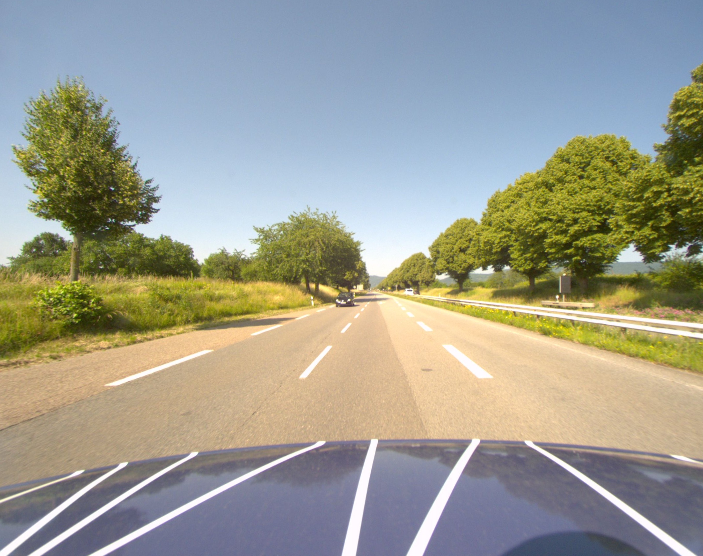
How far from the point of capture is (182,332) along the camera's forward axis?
13011 mm

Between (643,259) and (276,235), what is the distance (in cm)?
3614

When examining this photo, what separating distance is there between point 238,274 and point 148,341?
54337 mm

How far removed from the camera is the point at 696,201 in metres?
13.3

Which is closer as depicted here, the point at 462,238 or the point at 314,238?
the point at 314,238

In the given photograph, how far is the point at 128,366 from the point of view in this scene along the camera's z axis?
25.1 feet

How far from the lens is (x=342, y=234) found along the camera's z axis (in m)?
35.8

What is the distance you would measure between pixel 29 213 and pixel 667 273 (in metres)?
43.2

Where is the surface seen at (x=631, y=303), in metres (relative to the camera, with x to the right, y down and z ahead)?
(22.30, 2.06, 22.08)

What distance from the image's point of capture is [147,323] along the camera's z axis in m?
13.6

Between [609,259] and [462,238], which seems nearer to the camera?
[609,259]

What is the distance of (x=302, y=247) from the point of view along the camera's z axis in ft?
118

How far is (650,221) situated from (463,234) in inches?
1951

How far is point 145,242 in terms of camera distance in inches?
2723

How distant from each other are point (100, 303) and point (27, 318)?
6.32 feet

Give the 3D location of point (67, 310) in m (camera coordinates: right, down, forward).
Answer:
(-9.42, 1.10, 10.79)

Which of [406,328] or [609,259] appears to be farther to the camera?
[609,259]

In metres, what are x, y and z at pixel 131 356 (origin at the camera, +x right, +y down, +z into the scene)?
(-6.15, 2.21, 8.89)

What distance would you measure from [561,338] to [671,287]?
31.1m

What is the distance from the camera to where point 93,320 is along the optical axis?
1144 cm

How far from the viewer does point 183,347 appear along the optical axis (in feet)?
32.8

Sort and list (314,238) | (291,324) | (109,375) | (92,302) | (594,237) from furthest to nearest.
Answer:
(314,238) → (594,237) → (291,324) → (92,302) → (109,375)

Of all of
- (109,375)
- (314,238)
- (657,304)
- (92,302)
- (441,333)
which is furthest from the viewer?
(314,238)
